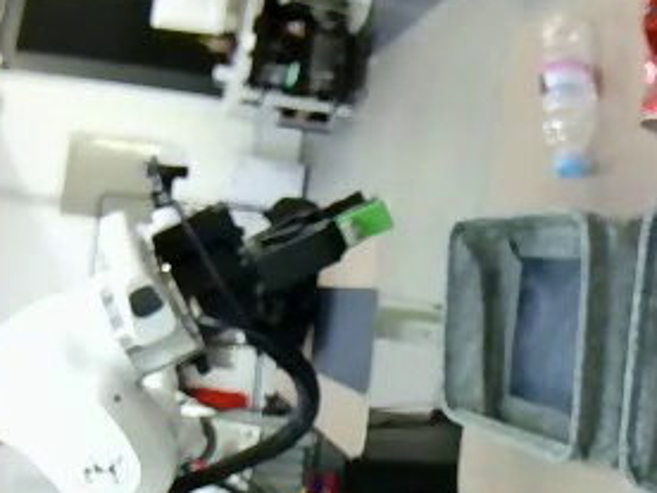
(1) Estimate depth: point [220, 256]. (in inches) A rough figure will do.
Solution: 25in from the camera.
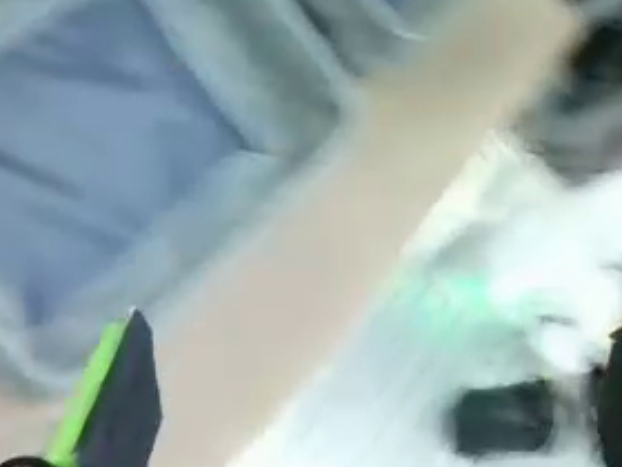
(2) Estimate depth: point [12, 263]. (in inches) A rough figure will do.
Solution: 18in from the camera.
